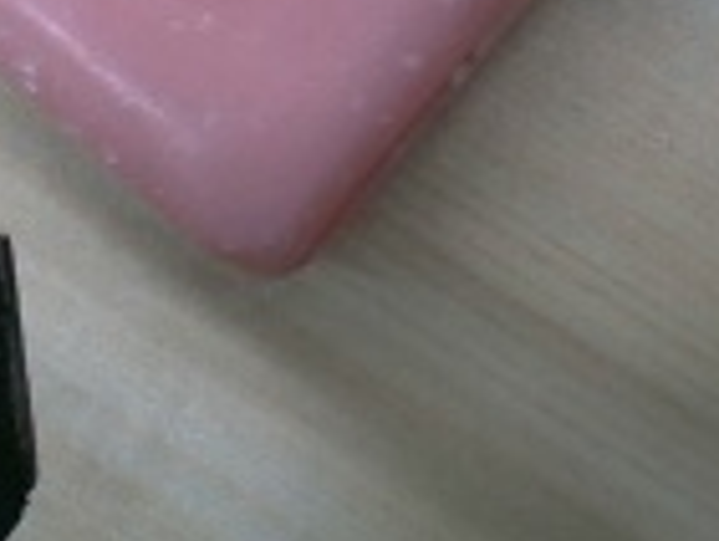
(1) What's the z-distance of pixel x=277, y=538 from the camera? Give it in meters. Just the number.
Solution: 0.142
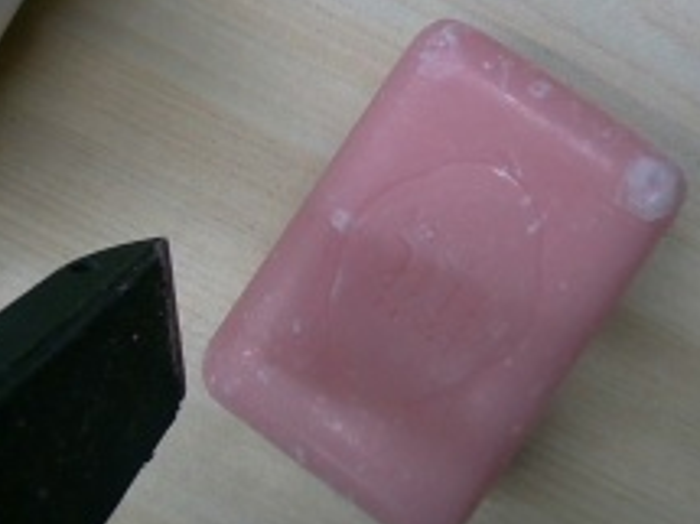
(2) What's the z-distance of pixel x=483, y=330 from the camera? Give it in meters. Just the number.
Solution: 0.114
